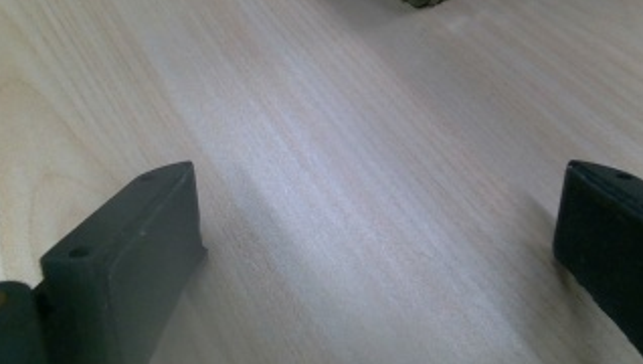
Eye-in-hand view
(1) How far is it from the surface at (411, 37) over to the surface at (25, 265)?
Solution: Roughly 11.6 cm in a straight line.
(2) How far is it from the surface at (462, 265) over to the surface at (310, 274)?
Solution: Roughly 3.4 cm in a straight line.
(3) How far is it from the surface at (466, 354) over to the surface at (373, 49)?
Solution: Roughly 8.4 cm in a straight line.
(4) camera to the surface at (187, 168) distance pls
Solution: About 8.2 cm.
